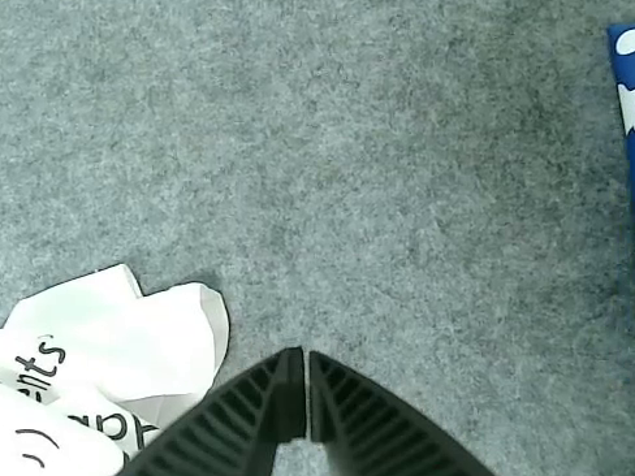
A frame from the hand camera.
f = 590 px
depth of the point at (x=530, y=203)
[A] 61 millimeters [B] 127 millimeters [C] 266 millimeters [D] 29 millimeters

C

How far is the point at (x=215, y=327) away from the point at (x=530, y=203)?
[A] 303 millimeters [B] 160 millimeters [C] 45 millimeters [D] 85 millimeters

B

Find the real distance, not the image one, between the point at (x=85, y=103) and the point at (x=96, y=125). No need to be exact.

13 millimeters

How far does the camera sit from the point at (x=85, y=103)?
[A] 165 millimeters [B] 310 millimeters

B

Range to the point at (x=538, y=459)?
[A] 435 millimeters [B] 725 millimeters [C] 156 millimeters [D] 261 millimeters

D

